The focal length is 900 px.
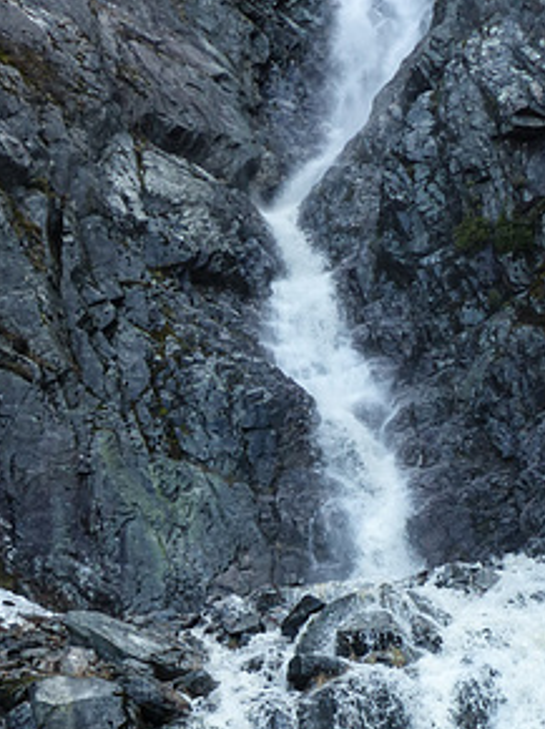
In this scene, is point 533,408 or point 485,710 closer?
point 485,710

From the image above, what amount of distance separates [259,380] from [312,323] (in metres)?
5.37

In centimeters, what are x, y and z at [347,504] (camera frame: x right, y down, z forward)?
(200, 376, 2392)

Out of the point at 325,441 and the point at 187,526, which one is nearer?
the point at 187,526

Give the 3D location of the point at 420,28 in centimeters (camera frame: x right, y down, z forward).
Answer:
(689, -1553, 4693)

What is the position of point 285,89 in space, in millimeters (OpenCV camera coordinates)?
(442, -12124, 43716)

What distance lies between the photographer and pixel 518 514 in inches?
894

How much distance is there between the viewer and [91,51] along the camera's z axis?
105 ft

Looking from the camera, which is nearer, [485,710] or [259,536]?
[485,710]

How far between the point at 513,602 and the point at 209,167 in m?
22.3

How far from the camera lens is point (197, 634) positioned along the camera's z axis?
16.0 metres

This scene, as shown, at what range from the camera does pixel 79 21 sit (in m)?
32.9

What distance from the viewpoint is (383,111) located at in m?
36.9

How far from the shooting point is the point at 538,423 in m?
24.2

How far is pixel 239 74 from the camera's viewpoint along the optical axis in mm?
40943

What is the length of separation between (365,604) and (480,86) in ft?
70.1

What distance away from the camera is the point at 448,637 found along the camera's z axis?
46.4 feet

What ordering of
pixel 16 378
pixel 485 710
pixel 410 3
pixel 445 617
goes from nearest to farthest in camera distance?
pixel 485 710 < pixel 445 617 < pixel 16 378 < pixel 410 3

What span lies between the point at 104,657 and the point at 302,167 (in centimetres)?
2956

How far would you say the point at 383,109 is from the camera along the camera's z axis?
3721 cm

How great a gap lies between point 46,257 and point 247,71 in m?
21.1

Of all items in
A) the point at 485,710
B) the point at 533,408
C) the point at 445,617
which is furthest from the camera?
the point at 533,408

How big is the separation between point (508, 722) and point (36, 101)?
71.6ft
